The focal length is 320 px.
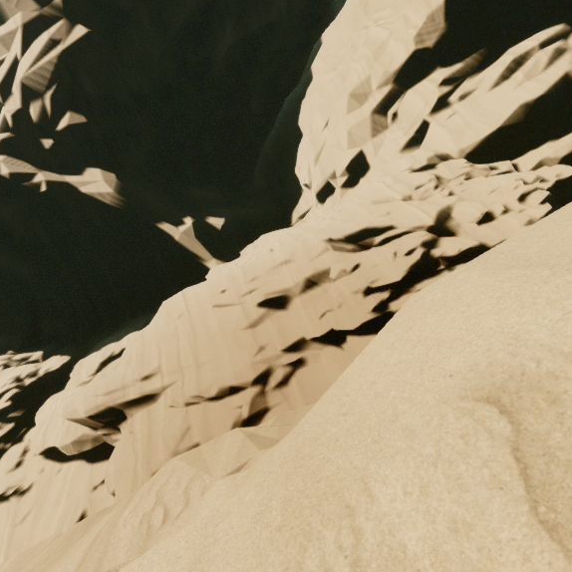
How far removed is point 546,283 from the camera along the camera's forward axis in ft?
2.84

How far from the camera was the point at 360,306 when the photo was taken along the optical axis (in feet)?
32.7

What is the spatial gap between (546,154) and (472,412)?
14963mm

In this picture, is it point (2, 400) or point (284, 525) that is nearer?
point (284, 525)

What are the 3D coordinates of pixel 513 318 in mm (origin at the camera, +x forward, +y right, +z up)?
(832, 584, -83)

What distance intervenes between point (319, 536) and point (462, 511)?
1.02 ft

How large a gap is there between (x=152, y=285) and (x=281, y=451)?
19.7m

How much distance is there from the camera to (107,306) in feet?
65.0

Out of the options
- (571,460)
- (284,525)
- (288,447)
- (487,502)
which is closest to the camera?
(571,460)

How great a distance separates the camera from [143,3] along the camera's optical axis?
20.1m

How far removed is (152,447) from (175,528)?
33.8ft

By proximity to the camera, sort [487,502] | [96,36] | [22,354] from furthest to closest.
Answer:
[96,36] > [22,354] > [487,502]

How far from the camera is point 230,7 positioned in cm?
2235

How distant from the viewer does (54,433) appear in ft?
42.3

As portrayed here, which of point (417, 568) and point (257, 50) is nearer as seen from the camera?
point (417, 568)

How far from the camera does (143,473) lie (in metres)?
9.98

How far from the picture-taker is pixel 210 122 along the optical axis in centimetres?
2405

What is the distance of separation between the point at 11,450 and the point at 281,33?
31877 mm

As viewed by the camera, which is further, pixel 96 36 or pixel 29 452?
pixel 96 36

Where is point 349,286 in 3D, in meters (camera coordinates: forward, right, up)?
(10.33, 2.03, -0.01)

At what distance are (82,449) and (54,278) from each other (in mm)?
12257

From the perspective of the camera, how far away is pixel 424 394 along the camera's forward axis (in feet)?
2.75

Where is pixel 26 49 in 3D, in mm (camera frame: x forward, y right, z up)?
(19329, -16110, 14684)
